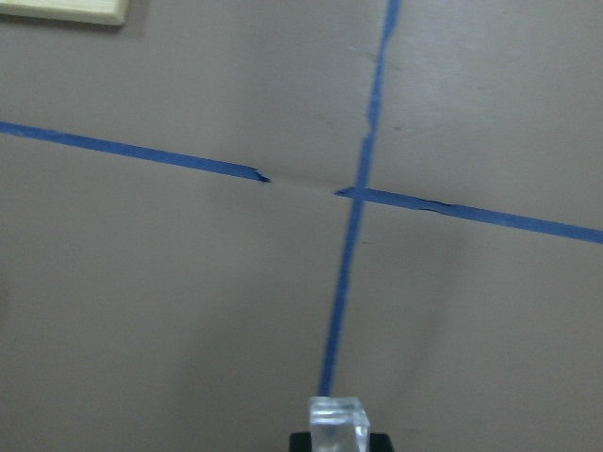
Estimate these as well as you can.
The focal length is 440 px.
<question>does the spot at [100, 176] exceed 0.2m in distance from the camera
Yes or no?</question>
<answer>yes</answer>
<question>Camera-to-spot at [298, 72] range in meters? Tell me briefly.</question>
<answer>Somewhere near 0.356m.</answer>
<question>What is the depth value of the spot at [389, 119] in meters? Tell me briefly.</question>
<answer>The depth is 0.347m.</answer>
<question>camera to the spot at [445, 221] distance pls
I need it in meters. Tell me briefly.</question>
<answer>Its depth is about 0.336m.</answer>
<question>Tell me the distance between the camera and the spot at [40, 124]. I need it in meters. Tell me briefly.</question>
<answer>About 0.371m.</answer>
